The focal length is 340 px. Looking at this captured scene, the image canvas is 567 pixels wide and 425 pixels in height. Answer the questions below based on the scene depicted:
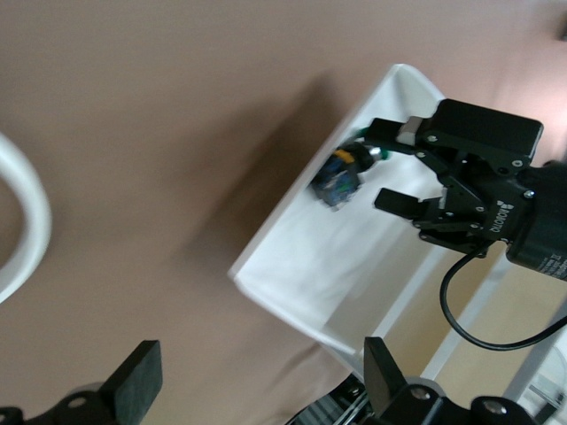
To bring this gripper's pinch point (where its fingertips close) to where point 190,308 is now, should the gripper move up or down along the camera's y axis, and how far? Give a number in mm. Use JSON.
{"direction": "down", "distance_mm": 44}

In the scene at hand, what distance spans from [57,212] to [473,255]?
0.348 m

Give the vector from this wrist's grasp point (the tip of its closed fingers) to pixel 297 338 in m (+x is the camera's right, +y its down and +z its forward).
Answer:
(0.029, 0.148, 0.424)

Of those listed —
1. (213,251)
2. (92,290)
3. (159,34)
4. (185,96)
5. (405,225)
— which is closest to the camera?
(159,34)

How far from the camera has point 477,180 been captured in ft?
0.878

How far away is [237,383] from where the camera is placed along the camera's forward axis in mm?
529

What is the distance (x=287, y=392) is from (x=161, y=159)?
21.43 inches

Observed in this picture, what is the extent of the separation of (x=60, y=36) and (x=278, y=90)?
185mm

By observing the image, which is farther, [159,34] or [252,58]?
[252,58]

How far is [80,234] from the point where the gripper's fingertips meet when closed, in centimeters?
20.0

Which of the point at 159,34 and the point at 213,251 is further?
the point at 213,251

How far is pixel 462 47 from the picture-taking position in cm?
53.1

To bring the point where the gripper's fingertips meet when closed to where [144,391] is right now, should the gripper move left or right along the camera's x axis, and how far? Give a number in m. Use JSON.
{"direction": "left", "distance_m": 0.045}

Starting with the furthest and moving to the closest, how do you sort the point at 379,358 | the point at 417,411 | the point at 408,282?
the point at 408,282
the point at 379,358
the point at 417,411

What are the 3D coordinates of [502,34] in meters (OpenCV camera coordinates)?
(0.380, -0.321, 0.598)

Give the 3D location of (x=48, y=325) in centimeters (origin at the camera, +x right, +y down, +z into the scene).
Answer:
(-20.5, 9.4, 29.3)

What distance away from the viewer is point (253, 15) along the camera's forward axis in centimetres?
29.2

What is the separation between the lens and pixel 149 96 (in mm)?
267

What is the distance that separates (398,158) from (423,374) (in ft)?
0.791

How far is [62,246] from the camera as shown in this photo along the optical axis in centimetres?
27.3

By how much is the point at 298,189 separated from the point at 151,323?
0.213 meters

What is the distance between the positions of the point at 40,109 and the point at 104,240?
0.374 ft

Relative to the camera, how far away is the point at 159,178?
0.301 metres

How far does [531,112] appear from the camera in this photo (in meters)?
0.876

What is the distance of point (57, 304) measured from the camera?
29.0 centimetres

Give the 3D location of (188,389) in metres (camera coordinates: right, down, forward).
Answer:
(-0.131, 0.232, 0.457)

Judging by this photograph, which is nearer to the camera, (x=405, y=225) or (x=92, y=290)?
(x=92, y=290)
